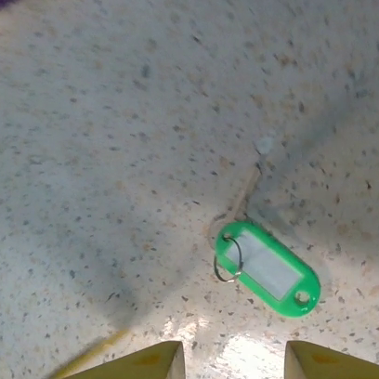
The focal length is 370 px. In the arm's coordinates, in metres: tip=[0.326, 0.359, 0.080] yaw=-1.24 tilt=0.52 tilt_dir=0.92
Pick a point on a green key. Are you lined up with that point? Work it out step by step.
Green key: pixel (268, 270)
Where the gripper would land: (277, 304)
Gap right in the picture ≈ -0.004 m
Gap up in the picture ≈ 0.014 m
Picture right, in the arm's axes = (cos(yaw), sin(yaw)) = (cos(-1.24), sin(-1.24)) = (0.325, -0.946)
Picture up, in the arm's axes = (-sin(yaw), cos(yaw)) = (0.946, 0.325)
Move = gap right × picture right + gap up × picture up = -0.004 × (0.325, -0.946) + 0.014 × (0.946, 0.325) = (0.012, 0.008) m
Goal = tip + move = (0.326, 0.359) + (0.012, 0.008) = (0.338, 0.367) m
Distance to move = √(0.012² + 0.008²) = 0.014 m
Lined up (within 0.02 m)? 0.014 < 0.02, so yes
